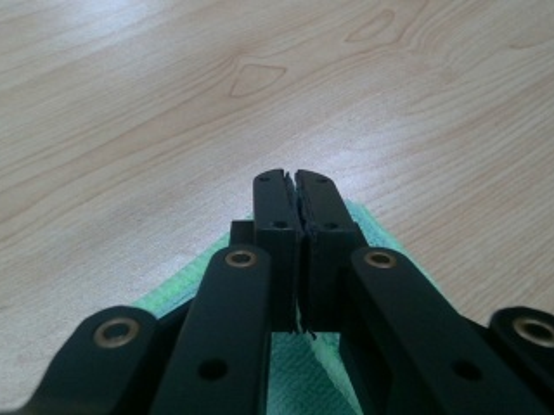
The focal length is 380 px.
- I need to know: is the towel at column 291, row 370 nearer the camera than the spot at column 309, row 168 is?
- Yes.
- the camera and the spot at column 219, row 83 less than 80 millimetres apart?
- No.
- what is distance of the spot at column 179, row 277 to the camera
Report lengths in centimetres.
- That's 12.5 centimetres.
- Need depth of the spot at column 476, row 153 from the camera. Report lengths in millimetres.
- I'd estimate 176 millimetres.
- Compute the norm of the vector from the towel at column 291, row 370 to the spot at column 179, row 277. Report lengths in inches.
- Looks like 1.9 inches.
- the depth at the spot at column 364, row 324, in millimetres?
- It's roughly 75 millimetres from the lens.
